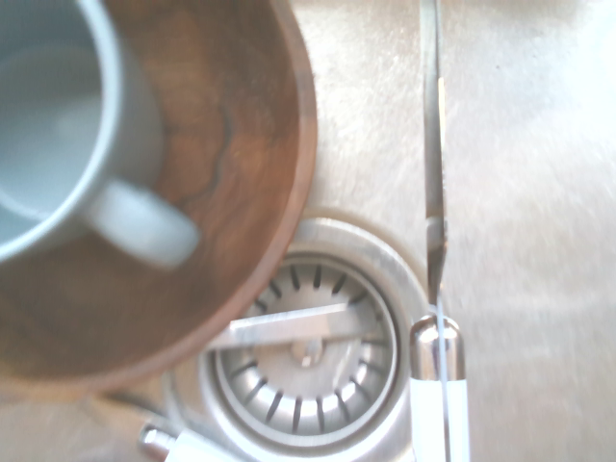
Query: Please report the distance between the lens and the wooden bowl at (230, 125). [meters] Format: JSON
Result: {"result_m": 0.228}
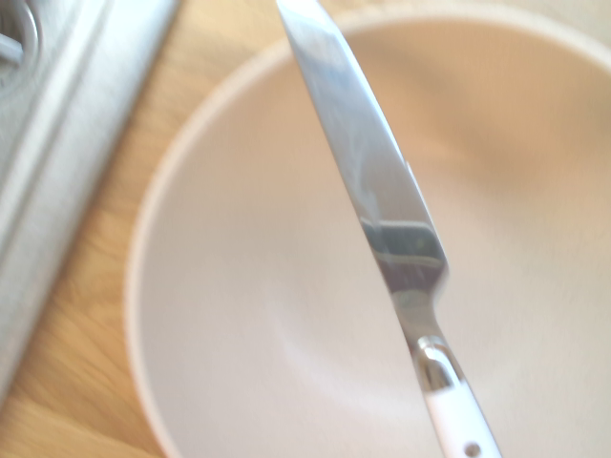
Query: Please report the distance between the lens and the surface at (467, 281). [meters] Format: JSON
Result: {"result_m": 0.263}
